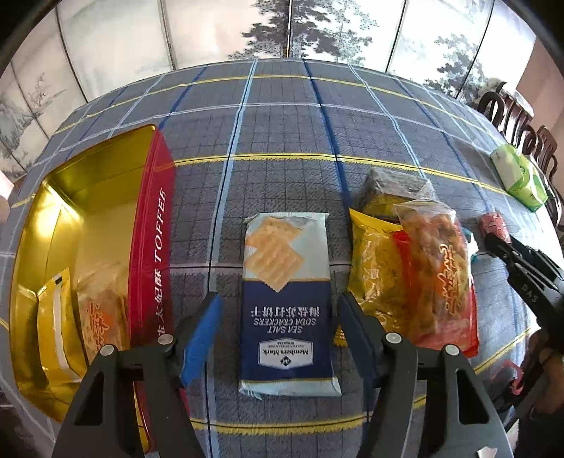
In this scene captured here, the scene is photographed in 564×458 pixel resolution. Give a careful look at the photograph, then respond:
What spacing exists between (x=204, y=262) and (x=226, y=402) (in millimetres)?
96

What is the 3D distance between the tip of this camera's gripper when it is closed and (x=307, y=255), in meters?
0.030

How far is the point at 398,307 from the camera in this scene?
0.121 meters

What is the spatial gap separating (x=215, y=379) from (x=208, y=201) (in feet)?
0.435

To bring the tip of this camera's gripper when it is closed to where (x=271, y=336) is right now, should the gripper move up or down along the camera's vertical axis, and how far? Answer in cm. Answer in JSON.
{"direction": "down", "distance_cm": 1.8}

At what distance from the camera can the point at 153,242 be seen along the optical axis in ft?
0.391

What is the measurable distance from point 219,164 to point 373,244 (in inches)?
5.84

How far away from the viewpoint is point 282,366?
0.103 m

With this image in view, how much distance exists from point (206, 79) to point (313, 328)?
40.1 centimetres

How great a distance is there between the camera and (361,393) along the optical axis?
4.19 inches

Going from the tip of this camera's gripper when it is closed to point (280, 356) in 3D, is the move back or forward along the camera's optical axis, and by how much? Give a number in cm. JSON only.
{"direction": "back", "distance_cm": 2.5}

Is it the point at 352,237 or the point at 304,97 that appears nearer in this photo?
the point at 352,237

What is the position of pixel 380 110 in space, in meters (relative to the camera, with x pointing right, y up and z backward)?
(0.147, 0.190, -0.254)

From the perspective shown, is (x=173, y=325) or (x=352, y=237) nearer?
(x=173, y=325)

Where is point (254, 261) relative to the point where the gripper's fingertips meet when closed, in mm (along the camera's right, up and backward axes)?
(-16, 22, 0)

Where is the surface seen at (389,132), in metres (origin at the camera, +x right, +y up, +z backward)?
(0.138, 0.136, -0.227)

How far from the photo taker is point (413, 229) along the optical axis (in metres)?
0.113

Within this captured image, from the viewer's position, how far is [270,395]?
0.351 feet

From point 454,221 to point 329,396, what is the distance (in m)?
0.140

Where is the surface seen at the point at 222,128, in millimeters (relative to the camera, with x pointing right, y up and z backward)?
(-65, 124, -214)

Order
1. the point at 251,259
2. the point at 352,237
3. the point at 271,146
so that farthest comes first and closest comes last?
the point at 271,146
the point at 352,237
the point at 251,259

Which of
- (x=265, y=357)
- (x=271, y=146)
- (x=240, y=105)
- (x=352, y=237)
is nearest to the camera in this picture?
(x=265, y=357)

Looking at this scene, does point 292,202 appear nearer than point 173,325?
No

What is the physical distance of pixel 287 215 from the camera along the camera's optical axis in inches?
5.69

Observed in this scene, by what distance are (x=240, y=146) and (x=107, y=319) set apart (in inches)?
7.49

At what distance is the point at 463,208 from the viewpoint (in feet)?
0.591

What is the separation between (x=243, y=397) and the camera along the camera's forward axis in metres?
0.105
